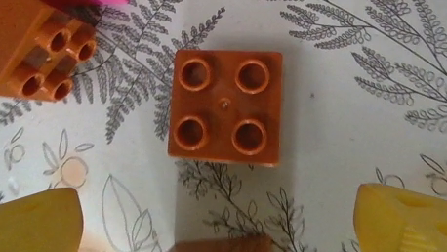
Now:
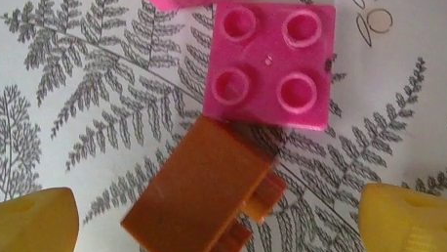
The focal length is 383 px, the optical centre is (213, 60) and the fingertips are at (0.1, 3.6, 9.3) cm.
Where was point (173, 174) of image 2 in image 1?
out of view
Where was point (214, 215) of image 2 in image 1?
[11, 43]
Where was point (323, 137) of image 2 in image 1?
[128, 7]
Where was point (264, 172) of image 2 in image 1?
[45, 10]
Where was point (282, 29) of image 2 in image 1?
out of view
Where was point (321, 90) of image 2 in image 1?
out of view
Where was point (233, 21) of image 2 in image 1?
out of view
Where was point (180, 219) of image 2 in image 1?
out of view
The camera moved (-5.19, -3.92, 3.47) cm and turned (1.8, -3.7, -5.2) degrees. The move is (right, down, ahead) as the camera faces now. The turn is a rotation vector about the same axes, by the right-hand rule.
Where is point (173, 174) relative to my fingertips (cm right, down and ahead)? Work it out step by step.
In image 1: out of view, so can't triangulate
Depth by eye: about 8.4 cm
Right of the camera = (x - centre x) * depth / focal length = (173 - 213) * 8.4 / 383 = -0.9 cm
Down from the camera = (y - centre y) * depth / focal length = (174 - 60) * 8.4 / 383 = 2.5 cm
Offset = (right, down, depth) - fingertips = (-0.9, 2.5, 8.4) - (0.1, 3.6, 9.3) = (-1.0, -1.1, -0.9) cm
Would the fingertips close on that exact spot? maybe
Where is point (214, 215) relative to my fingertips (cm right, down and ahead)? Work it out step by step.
In image 1: (11, 43)
Lens distortion: small
With the camera's turn undone = (11, 43) rotated by (-1.8, 3.7, 5.2) degrees = (44, 39)
Shift in y = 39 - 215 = -176 px
Pixels from centre = 39 - 60 = -21 px
Depth = (focal length * move down - pixels from centre * move ahead) / shift = (383 * (-3.92) - (-21) * 3.47) / (-176) = (-1501.36 - (-72.87)) / (-176) = -1428.49 / (-176) = 8.1 cm
Right of the camera = (x - centre x) * depth / focal length = (214 - 213) * 8.1 / 383 = 0.0 cm
Down from the camera = (y - centre y) * depth / focal length = (215 - 60) * 8.1 / 383 = 3.3 cm
Offset = (right, down, depth) - fingertips = (0.0, 3.3, 8.1) - (0.1, 3.6, 9.3) = (-0.1, -0.3, -1.2) cm
Would the fingertips close on that exact spot? yes
